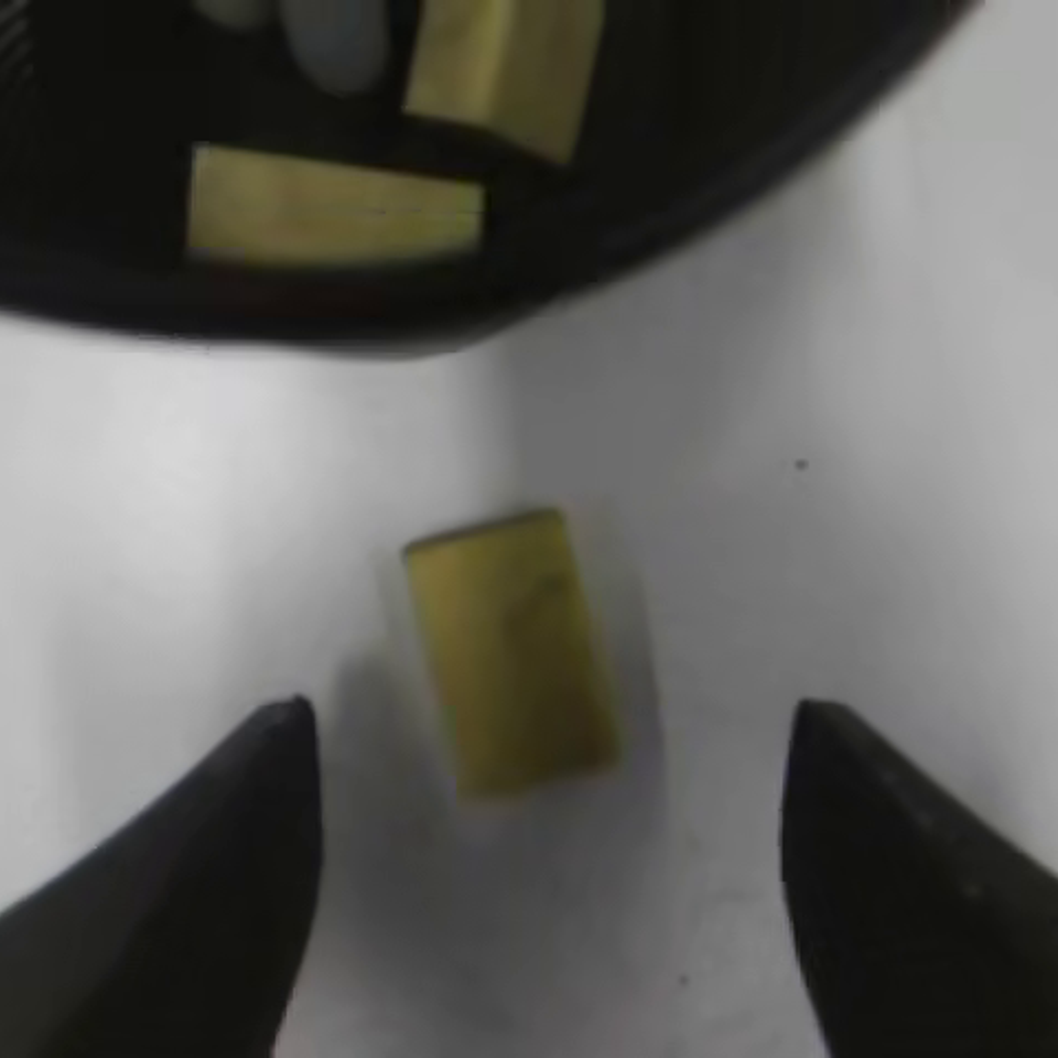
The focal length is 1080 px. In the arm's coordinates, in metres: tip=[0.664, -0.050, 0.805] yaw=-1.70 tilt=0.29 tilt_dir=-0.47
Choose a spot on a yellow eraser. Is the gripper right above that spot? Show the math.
Yellow eraser: at (499, 600)
Spot straight below the gripper: (530, 715)
Offset right in the image ≈ -0.005 m
Offset up in the image ≈ 0.014 m
Image right, in the arm's axes = (cos(yaw), sin(yaw)) = (cos(-1.70), sin(-1.70)) = (-0.129, -0.992)
Image up, in the arm's axes = (-sin(yaw), cos(yaw)) = (0.992, -0.129)
Move = offset right × image right + offset up × image up = -0.005 × (-0.129, -0.992) + 0.014 × (0.992, -0.129) = (0.015, 0.003) m
Goal = tip + move = (0.664, -0.050) + (0.015, 0.003) = (0.679, -0.047) m
Distance to move = √(0.015² + 0.003²) = 0.015 m
Lined up (within 0.02 m)? 0.015 < 0.02, so yes
